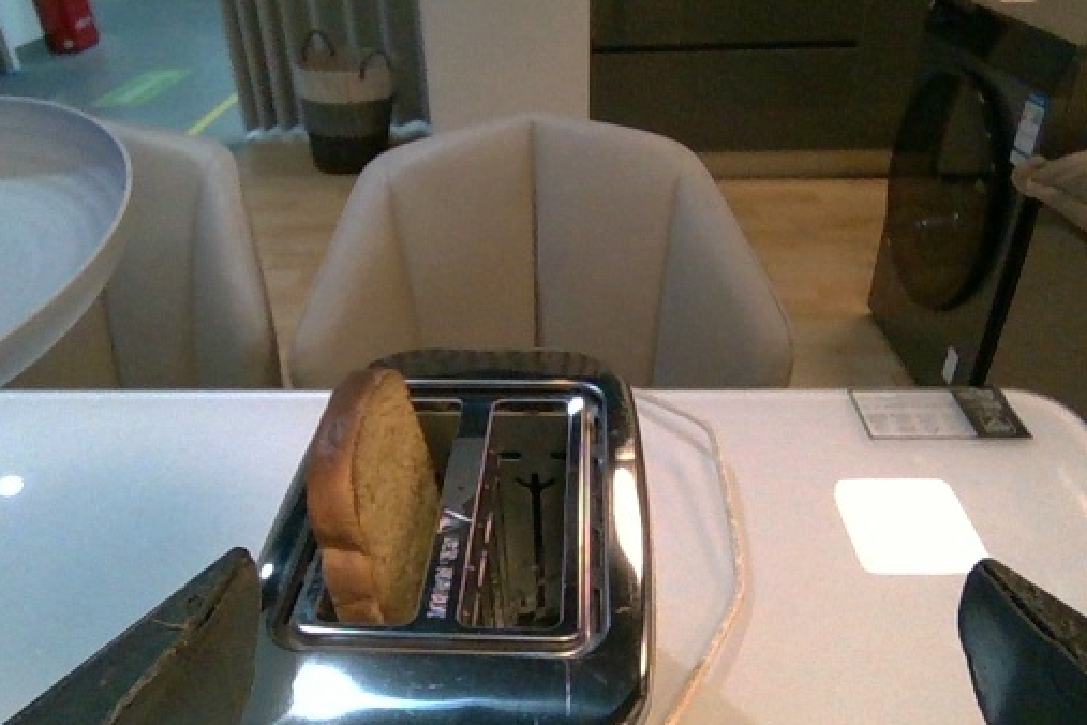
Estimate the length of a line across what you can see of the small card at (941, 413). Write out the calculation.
Physical span ≈ 13.1 cm
Opposite edges: (860, 413), (1015, 413)
Span in the image = 1015 - 860 = 155 px
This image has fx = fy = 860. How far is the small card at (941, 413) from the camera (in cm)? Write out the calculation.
Distance from the camera = focal length · physical span / span in the image = 860 · 13.1 / 155 = 72.7 cm
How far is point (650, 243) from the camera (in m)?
0.89
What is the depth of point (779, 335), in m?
0.83
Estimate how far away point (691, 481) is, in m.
0.65
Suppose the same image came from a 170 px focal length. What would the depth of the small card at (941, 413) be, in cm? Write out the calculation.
Distance from the camera = focal length · physical span / span in the image = 170 · 13.1 / 155 = 14.4 cm
